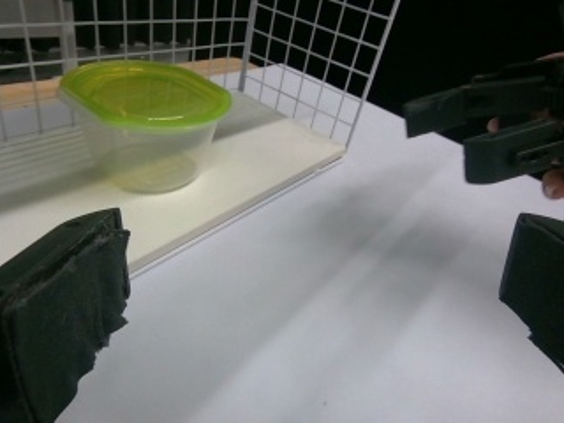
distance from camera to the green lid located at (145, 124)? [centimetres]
Close to 22.2 centimetres.
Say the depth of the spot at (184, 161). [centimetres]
The camera is 26.2 centimetres from the spot at (184, 161).
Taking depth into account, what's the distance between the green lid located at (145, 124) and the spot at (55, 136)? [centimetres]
Looks like 12.2 centimetres.
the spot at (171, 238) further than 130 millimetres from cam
Yes.
